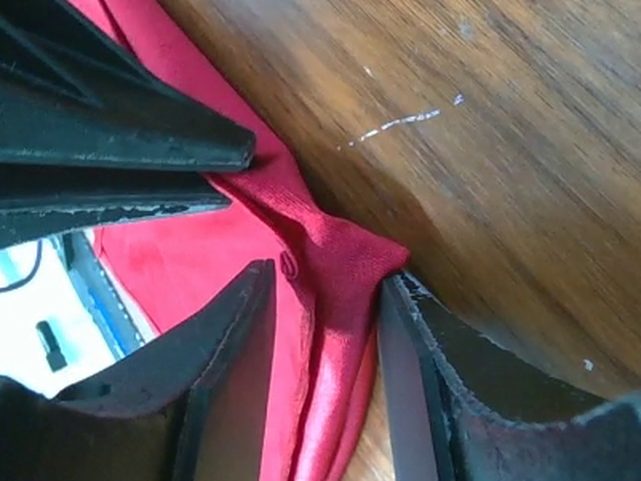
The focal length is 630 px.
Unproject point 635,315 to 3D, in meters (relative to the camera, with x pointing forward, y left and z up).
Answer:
(0.099, -0.050, -0.012)

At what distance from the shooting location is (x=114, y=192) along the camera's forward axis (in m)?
0.137

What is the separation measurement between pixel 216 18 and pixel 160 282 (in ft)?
0.564

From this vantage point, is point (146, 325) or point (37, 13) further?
point (146, 325)

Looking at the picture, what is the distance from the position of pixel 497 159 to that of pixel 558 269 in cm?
2.2

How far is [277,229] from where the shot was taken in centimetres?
15.3

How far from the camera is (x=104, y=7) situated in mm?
207

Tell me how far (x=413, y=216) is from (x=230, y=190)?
0.045m

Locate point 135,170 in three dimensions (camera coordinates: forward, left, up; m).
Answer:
(0.144, 0.043, 0.016)

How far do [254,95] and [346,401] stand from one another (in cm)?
9.0

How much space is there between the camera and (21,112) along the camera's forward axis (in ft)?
0.371

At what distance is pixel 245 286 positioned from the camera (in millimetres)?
122

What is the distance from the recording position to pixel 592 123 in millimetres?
91

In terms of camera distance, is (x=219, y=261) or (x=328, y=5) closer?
(x=328, y=5)

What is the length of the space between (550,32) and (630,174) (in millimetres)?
24

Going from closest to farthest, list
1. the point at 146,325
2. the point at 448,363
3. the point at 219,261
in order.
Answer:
the point at 448,363 → the point at 219,261 → the point at 146,325

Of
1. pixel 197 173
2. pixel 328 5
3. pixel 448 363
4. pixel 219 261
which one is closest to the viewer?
pixel 448 363

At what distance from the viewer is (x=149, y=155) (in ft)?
0.439

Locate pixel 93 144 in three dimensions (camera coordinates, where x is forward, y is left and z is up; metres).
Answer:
(0.125, 0.045, 0.019)

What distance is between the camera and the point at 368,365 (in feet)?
0.571

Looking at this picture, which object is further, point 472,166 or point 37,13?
point 37,13

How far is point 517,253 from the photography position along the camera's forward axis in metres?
0.115
